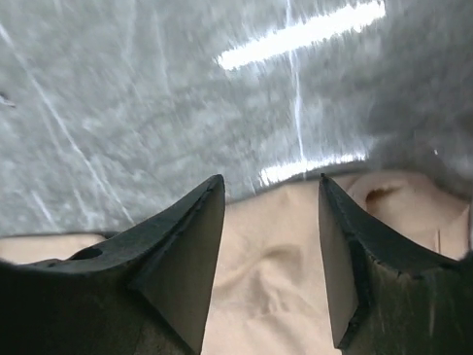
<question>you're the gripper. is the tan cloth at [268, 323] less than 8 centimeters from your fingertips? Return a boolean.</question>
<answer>false</answer>
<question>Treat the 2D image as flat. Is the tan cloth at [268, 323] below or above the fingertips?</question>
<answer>below</answer>
